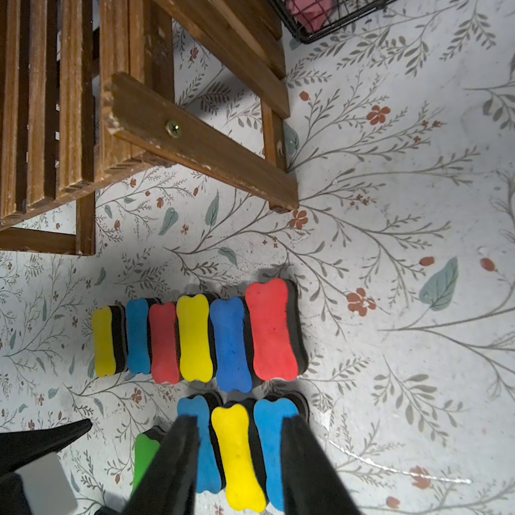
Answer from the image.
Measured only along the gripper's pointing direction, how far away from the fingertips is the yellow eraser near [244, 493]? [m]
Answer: 0.079 meters.
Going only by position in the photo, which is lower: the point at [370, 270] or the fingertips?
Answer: The fingertips.
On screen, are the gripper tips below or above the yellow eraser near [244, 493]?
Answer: Above.
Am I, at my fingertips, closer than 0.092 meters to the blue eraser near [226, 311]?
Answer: No.
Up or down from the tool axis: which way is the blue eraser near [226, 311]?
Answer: Down.
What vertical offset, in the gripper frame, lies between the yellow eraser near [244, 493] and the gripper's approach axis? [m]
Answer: Down 0.177 meters.
